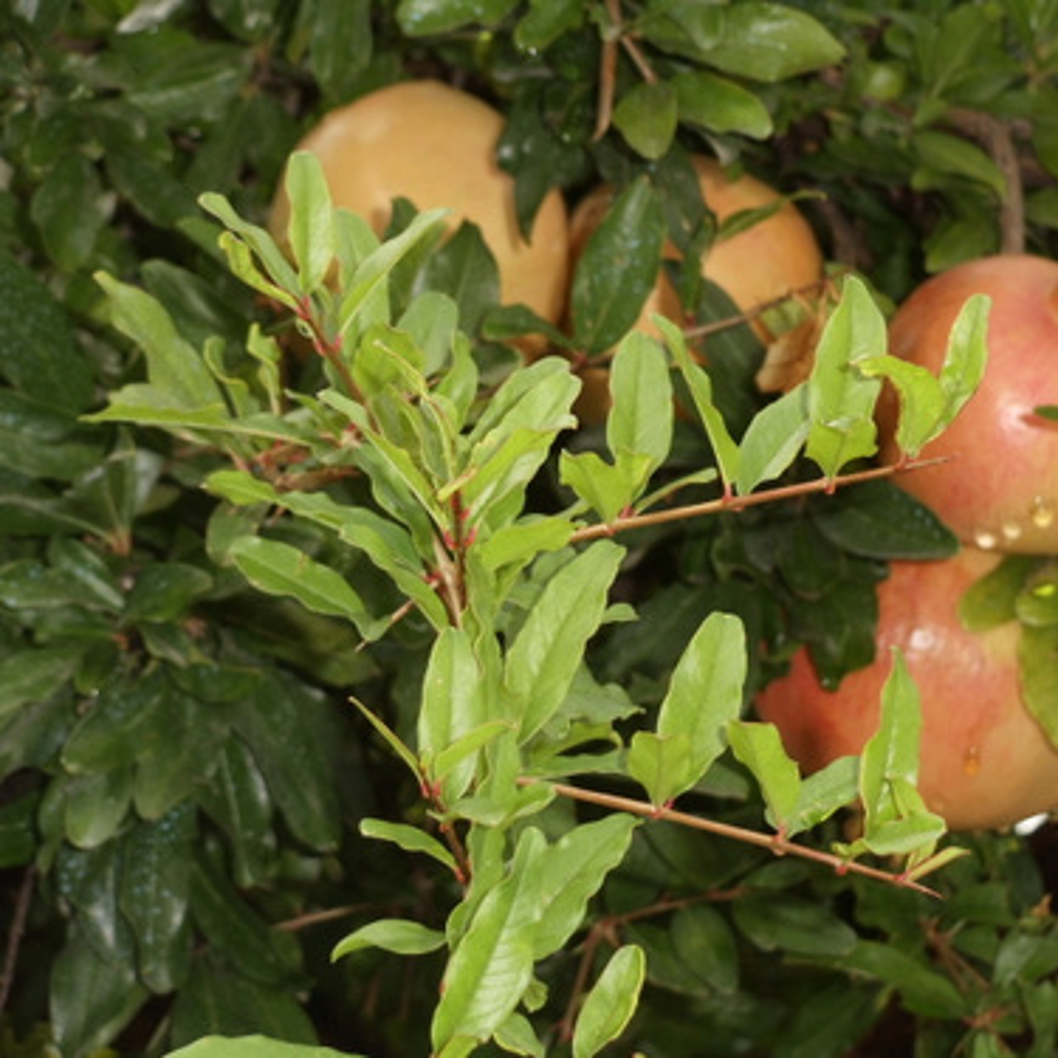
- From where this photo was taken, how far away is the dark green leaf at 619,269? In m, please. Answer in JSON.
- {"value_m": 0.754}
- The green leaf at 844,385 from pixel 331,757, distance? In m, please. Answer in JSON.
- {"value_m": 0.257}
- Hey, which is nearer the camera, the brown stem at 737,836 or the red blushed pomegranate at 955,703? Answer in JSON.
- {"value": "brown stem"}
